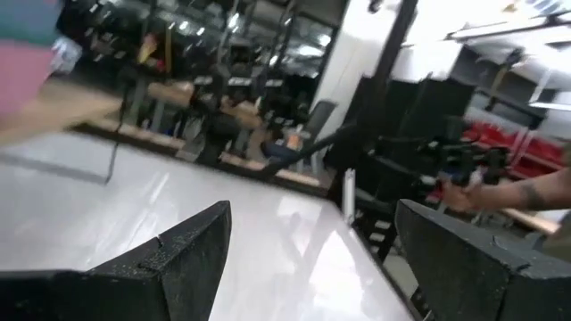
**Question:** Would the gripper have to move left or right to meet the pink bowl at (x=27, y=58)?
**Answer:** From what I can see, left.

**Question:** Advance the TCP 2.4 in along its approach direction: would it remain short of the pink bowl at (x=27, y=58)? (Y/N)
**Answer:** Y

